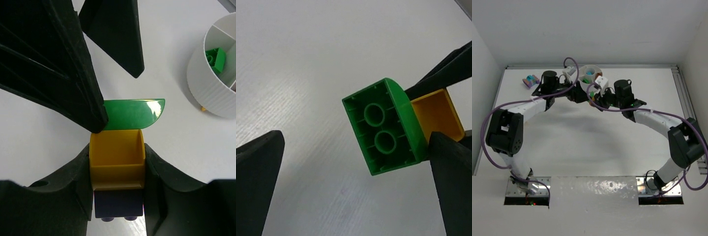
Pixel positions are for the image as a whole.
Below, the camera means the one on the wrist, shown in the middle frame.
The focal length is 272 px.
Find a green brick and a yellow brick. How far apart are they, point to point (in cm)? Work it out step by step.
Green brick: at (385, 128), depth ≈ 14.9 cm
Yellow brick: at (439, 113), depth ≈ 16.4 cm
Gap across the image ≈ 3.5 cm
Depth gap = 16.4 − 14.9 = 1.5 cm
Total distance = √(gap across the image² + depth gap²) = √(3.5² + 1.5²) = 3.8 cm
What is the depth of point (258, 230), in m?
0.119
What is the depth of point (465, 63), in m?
0.153
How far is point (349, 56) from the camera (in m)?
0.394
